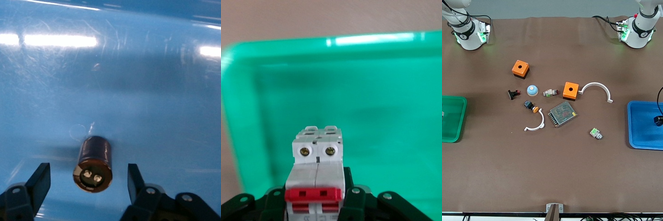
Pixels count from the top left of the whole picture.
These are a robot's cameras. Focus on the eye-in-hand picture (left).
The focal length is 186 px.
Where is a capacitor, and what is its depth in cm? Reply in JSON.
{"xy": [94, 162], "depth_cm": 13.5}
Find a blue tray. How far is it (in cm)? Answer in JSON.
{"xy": [160, 110], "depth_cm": 16.6}
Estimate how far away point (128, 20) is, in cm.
14.7
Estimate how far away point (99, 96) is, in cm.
16.5
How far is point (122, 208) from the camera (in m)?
0.195
